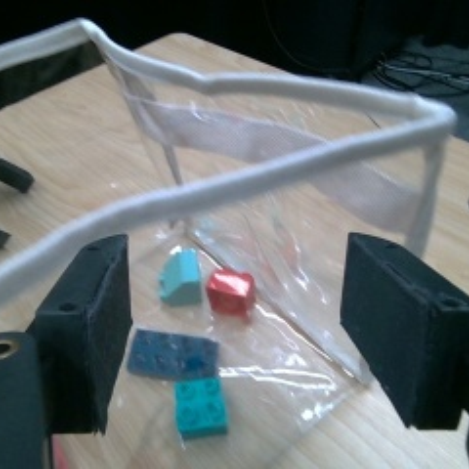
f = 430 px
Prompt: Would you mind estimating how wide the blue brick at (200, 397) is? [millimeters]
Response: Just about 31 mm.

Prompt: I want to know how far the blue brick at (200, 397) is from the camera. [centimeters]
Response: About 27.2 cm from the camera.

